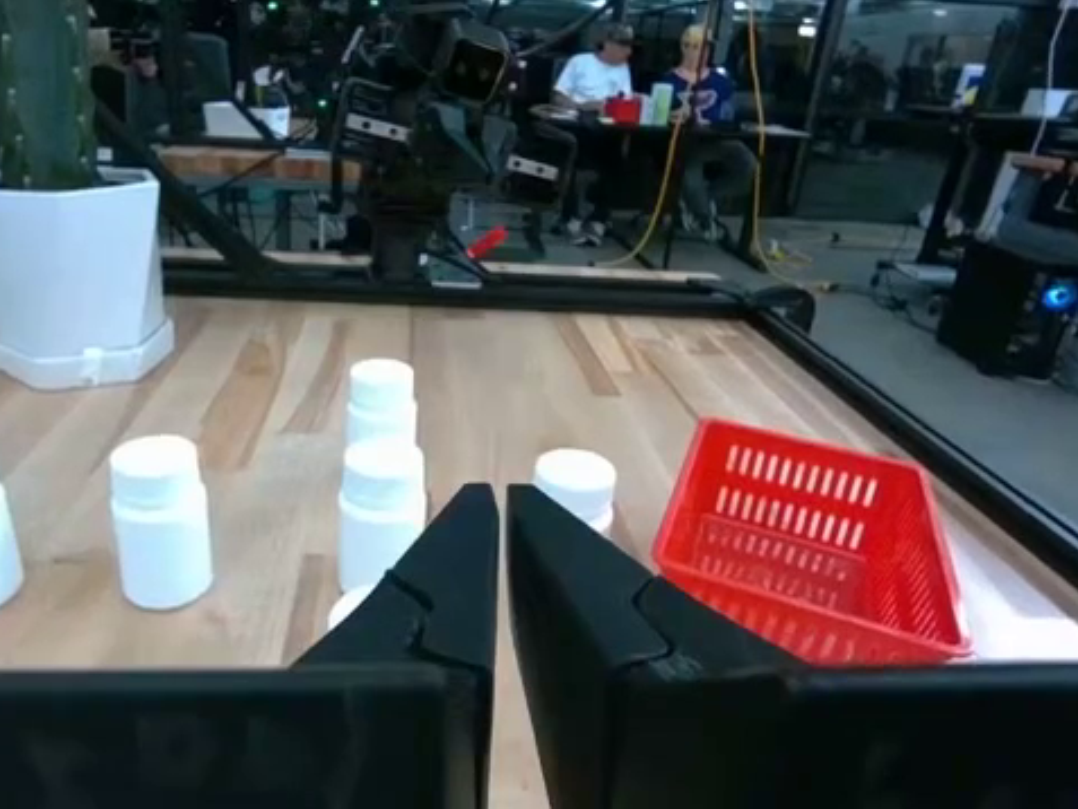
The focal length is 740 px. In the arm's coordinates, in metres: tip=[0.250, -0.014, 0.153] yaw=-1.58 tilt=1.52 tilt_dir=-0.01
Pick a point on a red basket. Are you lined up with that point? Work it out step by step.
Red basket: at (798, 541)
Going straight down, the gripper lands: below the image
Error right in the image ≈ 0.184 m
Error up in the image ≈ 0.240 m
Image right, in the arm's axes = (cos(yaw), sin(yaw)) = (cos(-1.58), sin(-1.58)) = (-0.009, -1.000)
Image up, in the arm's axes = (-sin(yaw), cos(yaw)) = (1.000, -0.009)
Move = error right × image right + error up × image up = 0.184 × (-0.009, -1.000) + 0.240 × (1.000, -0.009) = (0.238, -0.186) m
Goal = tip + move = (0.250, -0.014) + (0.238, -0.186) = (0.488, -0.200) m
Length of the move = √(0.238² + (-0.186)²) = 0.302 m
Lined up (within 0.02 m)? 0.302 ≥ 0.02, so no
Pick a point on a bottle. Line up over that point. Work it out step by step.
Bottle: at (157, 482)
Going straight down, the gripper lands: below the image
Error right in the image ≈ -0.129 m
Error up in the image ≈ 0.173 m
Image right, in the arm's axes = (cos(yaw), sin(yaw)) = (cos(-1.58), sin(-1.58)) = (-0.009, -1.000)
Image up, in the arm's axes = (-sin(yaw), cos(yaw)) = (1.000, -0.009)
Move = error right × image right + error up × image up = -0.129 × (-0.009, -1.000) + 0.173 × (1.000, -0.009) = (0.174, 0.127) m
Goal = tip + move = (0.250, -0.014) + (0.174, 0.127) = (0.424, 0.113) m
Length of the move = √(0.174² + 0.127²) = 0.215 m
Already lined up (within 0.02 m)? 0.215 ≥ 0.02, so no
